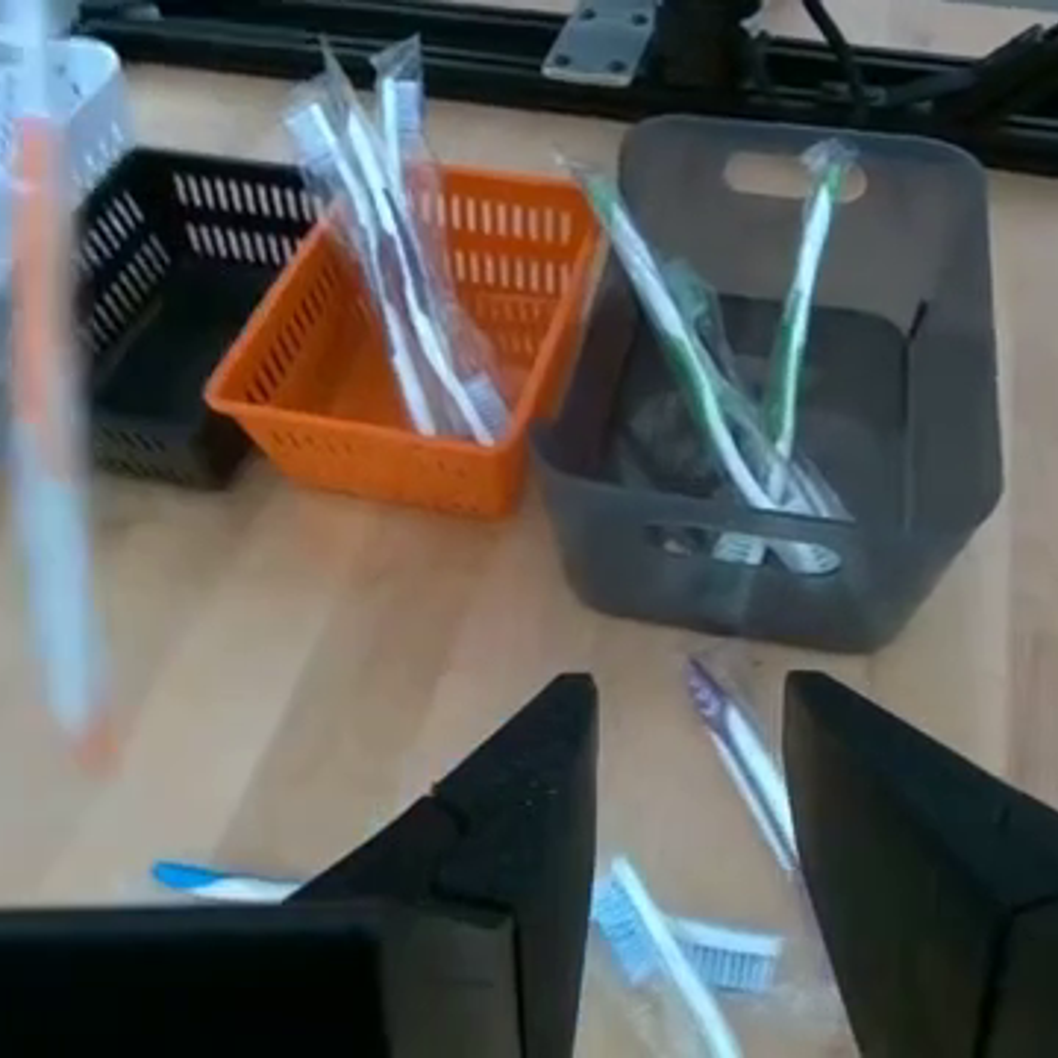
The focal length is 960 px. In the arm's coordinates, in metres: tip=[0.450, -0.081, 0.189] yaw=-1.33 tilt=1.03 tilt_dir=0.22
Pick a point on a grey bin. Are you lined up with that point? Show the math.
Grey bin: pixel (721, 383)
Going straight down, the gripper lands at: (620, 1044)
Error right in the picture ≈ 0.036 m
Error up in the picture ≈ 0.198 m
Picture right, in the arm's axes = (cos(yaw), sin(yaw)) = (cos(-1.33), sin(-1.33)) = (0.238, -0.971)
Picture up, in the arm's axes = (-sin(yaw), cos(yaw)) = (0.971, 0.238)
Move = error right * picture right + error up * picture up = 0.036 * (0.238, -0.971) + 0.198 * (0.971, 0.238) = (0.201, 0.012) m
Goal = tip + move = (0.450, -0.081) + (0.201, 0.012) = (0.651, -0.069) m
Length of the move = sqrt(0.201^2 + 0.012^2) = 0.201 m
Lined up (within 0.02 m)? 0.201 >= 0.02, so no
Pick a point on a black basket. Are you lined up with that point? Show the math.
Black basket: pixel (192, 280)
Going straight down, the gripper lands at: (620, 1044)
Error right in the picture ≈ -0.196 m
Error up in the picture ≈ 0.320 m
Picture right, in the arm's axes = (cos(yaw), sin(yaw)) = (cos(-1.33), sin(-1.33)) = (0.238, -0.971)
Picture up, in the arm's axes = (-sin(yaw), cos(yaw)) = (0.971, 0.238)
Move = error right * picture right + error up * picture up = -0.196 * (0.238, -0.971) + 0.320 * (0.971, 0.238) = (0.264, 0.266) m
Goal = tip + move = (0.450, -0.081) + (0.264, 0.266) = (0.714, 0.185) m
Length of the move = sqrt(0.264^2 + 0.266^2) = 0.375 m
Lined up (within 0.02 m)? 0.375 >= 0.02, so no
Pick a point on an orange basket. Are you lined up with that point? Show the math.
Orange basket: pixel (395, 280)
Going straight down, the gripper lands at: (620, 1044)
Error right in the picture ≈ -0.085 m
Error up in the picture ≈ 0.254 m
Picture right, in the arm's axes = (cos(yaw), sin(yaw)) = (cos(-1.33), sin(-1.33)) = (0.238, -0.971)
Picture up, in the arm's axes = (-sin(yaw), cos(yaw)) = (0.971, 0.238)
Move = error right * picture right + error up * picture up = -0.085 * (0.238, -0.971) + 0.254 * (0.971, 0.238) = (0.226, 0.143) m
Goal = tip + move = (0.450, -0.081) + (0.226, 0.143) = (0.676, 0.062) m
Length of the move = sqrt(0.226^2 + 0.143^2) = 0.267 m
Lined up (within 0.02 m)? 0.267 >= 0.02, so no
